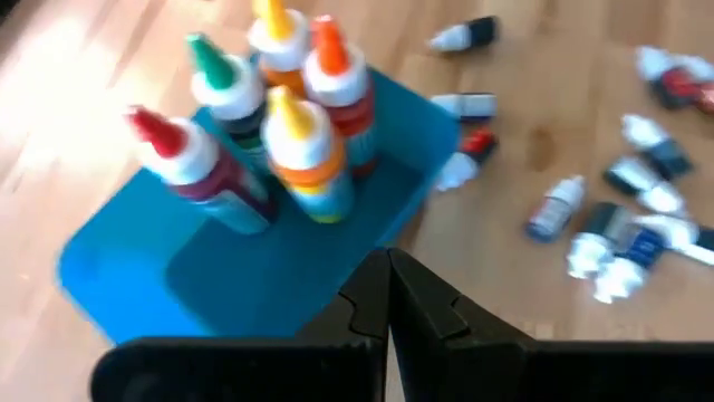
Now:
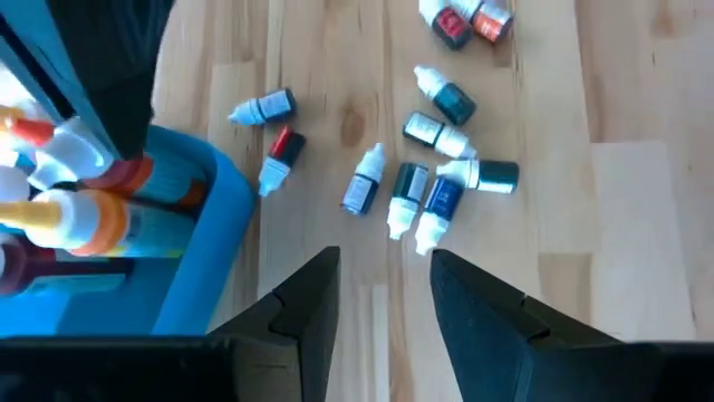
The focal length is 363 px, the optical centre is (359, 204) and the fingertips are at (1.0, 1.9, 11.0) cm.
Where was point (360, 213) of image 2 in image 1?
[543, 239]
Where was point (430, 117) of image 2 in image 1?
[644, 165]
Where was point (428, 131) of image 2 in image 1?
[642, 177]
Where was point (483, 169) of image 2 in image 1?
[699, 232]
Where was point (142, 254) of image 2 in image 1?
[325, 204]
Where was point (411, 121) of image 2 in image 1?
[619, 163]
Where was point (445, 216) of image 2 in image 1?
[647, 268]
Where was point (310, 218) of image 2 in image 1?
[482, 229]
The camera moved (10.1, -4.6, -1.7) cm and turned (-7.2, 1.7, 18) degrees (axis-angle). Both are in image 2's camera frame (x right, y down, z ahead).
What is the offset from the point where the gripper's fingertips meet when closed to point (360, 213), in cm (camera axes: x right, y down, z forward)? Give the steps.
Same point in image 1: (543, 239)
Lens distortion: small
With the camera's turn undone = (543, 239) rotated by (7.2, -1.7, -18) degrees = (526, 138)
Shift in x = 526 - 360 = 166 px
Pixels from centre = 526 - 359 = 167 px
Depth = (focal length * move right - pixels from centre * move ahead) / shift = (363 * 10.1 - 167 * (-1.7)) / 166 = (3666.3 - (-283.9)) / 166 = 3950.2 / 166 = 23.8 cm
Right of the camera = (x - centre x) * depth / focal length = (360 - 359) * 23.8 / 363 = 0.1 cm
Down from the camera = (y - centre y) * depth / focal length = (213 - 204) * 23.8 / 363 = 0.6 cm
From the fingertips = (right, down, depth) - fingertips = (0.1, 0.6, 23.8) - (1.0, 1.9, 11.0) = (-0.9, -1.3, 12.8) cm
Between the fingers? no
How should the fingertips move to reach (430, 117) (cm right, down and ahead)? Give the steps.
Same point in image 1: (644, 165)
Lens distortion: small
With the camera's turn undone = (644, 165) rotated by (7.2, -1.7, -18) degrees = (604, 33)
Shift in x = 604 - 430 = 174 px
Pixels from centre = 604 - 359 = 245 px
Depth = (focal length * move right - pixels from centre * move ahead) / shift = (363 * 10.1 - 245 * (-1.7)) / 174 = (3666.3 - (-416.5)) / 174 = 4082.8 / 174 = 23.5 cm
Right of the camera = (x - centre x) * depth / focal length = (430 - 359) * 23.5 / 363 = 4.6 cm
Down from the camera = (y - centre y) * depth / focal length = (117 - 204) * 23.5 / 363 = -5.6 cm
From the fingertips = (right, down, depth) - fingertips = (4.6, -5.6, 23.5) - (1.0, 1.9, 11.0) = (3.6, -7.5, 12.5) cm
Between the fingers? no
